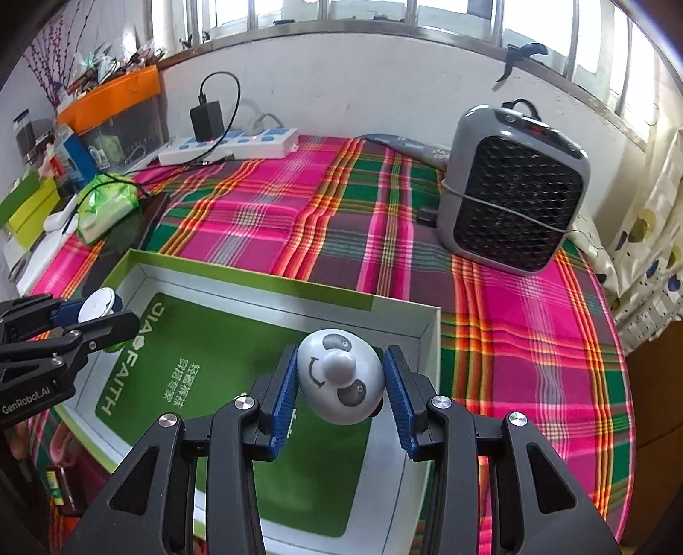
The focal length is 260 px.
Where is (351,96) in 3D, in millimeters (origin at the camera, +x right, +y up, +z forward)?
(19, 312, 350)

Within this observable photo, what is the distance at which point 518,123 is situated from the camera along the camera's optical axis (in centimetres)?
11.9

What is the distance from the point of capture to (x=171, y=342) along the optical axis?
0.155 metres

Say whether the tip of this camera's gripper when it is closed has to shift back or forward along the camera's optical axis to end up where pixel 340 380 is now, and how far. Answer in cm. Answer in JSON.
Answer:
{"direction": "back", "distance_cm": 3.1}

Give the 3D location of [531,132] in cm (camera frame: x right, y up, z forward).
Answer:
(12.8, 10.3, 11.7)

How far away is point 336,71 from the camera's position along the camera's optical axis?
32.2 cm

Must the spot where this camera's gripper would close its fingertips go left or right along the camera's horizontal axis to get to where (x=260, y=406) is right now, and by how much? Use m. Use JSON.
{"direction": "left", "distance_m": 0.027}

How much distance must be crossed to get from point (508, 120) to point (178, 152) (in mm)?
454

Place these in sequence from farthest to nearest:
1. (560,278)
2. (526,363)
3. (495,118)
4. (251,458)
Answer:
(560,278) > (526,363) > (495,118) > (251,458)

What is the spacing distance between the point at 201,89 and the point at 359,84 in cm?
25.9

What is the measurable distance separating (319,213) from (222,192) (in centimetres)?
13.1

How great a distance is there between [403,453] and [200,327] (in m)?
0.151

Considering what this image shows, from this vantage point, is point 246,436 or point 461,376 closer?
point 246,436

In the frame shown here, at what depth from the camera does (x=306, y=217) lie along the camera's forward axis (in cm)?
23.5

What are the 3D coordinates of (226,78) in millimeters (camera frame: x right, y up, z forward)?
(-217, 400, 351)

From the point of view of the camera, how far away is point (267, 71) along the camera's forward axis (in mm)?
337

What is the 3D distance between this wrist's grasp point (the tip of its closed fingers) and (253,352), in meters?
0.060

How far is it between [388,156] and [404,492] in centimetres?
38.7

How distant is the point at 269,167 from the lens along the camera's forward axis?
31.7cm

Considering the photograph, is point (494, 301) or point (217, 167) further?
point (217, 167)

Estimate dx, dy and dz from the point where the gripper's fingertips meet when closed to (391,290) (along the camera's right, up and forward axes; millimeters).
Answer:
(37, 33, 61)

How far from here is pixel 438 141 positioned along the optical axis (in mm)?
365

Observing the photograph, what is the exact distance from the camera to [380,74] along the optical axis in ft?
1.018

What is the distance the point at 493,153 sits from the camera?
0.449ft

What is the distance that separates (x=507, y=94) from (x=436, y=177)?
0.690 feet

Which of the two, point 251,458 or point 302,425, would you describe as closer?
point 251,458

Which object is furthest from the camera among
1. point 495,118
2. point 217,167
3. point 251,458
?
point 217,167
